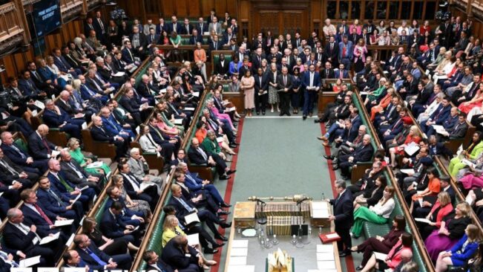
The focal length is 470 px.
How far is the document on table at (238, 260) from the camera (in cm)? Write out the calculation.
Endpoints: (229, 260), (246, 260)
Actual size ~ 24.7 cm
Apparent size = 246 - 229 = 17 px
Distance from the camera = focal length * actual size / apparent size = 470 * 24.7 / 17 = 682.9 cm
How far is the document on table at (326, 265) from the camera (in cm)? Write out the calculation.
Endpoints: (317, 265), (335, 264)
Actual size ~ 24.7 cm
Apparent size = sqrt((335 - 317)**2 + (265 - 264)**2) = 18 px
Distance from the camera = focal length * actual size / apparent size = 470 * 24.7 / 18 = 644.9 cm
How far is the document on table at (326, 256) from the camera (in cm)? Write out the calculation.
Endpoints: (316, 256), (334, 256)
Actual size ~ 25.1 cm
Apparent size = 334 - 316 = 18 px
Distance from the camera = focal length * actual size / apparent size = 470 * 25.1 / 18 = 655.4 cm
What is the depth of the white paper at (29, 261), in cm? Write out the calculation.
Endpoints: (18, 264), (40, 259)
Actual size ~ 28.1 cm
Apparent size = sqrt((40 - 18)**2 + (264 - 259)**2) = 23 px
Distance from the camera = focal length * actual size / apparent size = 470 * 28.1 / 23 = 574.2 cm
